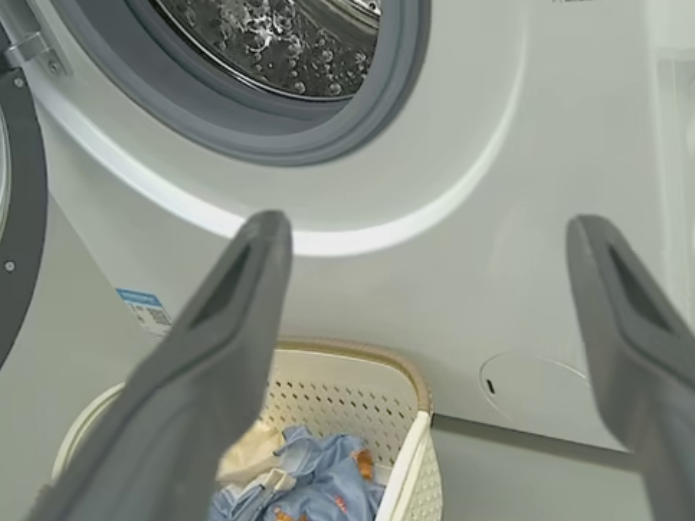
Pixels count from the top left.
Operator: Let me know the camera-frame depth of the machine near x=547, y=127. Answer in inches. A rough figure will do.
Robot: 15 inches
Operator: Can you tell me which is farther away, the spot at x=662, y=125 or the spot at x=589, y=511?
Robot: the spot at x=589, y=511
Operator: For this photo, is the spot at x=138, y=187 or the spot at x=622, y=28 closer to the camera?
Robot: the spot at x=622, y=28
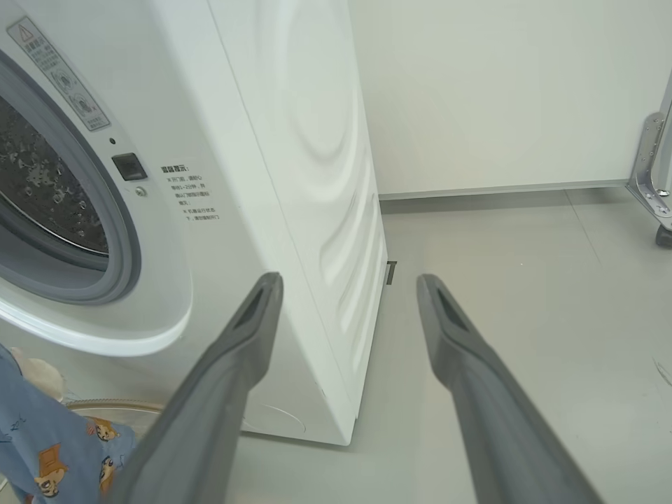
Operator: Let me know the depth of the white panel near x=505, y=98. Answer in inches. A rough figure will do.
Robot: 28 inches
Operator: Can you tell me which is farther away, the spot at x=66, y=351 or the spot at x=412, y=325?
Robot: the spot at x=412, y=325
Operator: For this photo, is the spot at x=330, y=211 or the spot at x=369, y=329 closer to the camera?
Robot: the spot at x=330, y=211
